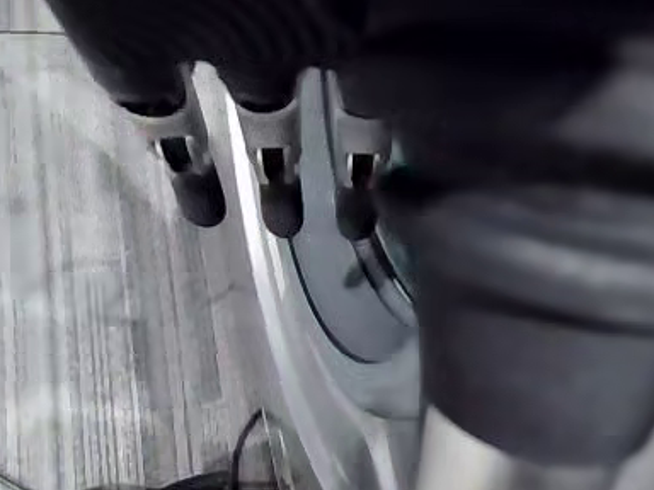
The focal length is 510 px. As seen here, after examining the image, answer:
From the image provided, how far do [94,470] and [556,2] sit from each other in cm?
59.5

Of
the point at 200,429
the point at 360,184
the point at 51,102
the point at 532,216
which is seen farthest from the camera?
the point at 51,102

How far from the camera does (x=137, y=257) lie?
0.621m

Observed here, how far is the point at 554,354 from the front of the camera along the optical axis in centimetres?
6.8

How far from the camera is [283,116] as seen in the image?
12.7 cm

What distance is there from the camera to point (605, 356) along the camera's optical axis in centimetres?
6.5

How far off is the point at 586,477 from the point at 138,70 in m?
0.101

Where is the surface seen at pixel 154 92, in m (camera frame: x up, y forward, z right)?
(0.028, 0.104, -0.032)

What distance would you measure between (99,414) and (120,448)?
0.043m

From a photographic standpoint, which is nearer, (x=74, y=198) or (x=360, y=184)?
(x=360, y=184)

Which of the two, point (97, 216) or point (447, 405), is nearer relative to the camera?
point (447, 405)

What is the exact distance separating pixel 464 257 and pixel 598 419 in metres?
0.032

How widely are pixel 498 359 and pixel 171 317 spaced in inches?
22.48

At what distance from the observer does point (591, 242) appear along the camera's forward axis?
2.32 inches

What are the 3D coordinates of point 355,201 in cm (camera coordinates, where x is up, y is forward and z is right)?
(1.5, 18.3, 1.0)

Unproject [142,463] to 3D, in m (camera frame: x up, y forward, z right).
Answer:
(-0.232, 0.530, -0.196)

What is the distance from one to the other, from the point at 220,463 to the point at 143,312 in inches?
7.62

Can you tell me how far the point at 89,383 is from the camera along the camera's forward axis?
555mm

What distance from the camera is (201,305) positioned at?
61.1 centimetres

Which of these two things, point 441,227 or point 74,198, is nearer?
point 441,227

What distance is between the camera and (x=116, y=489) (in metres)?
0.516

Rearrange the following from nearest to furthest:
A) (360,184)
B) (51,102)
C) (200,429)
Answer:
(360,184), (200,429), (51,102)

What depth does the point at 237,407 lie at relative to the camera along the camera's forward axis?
1.869 feet
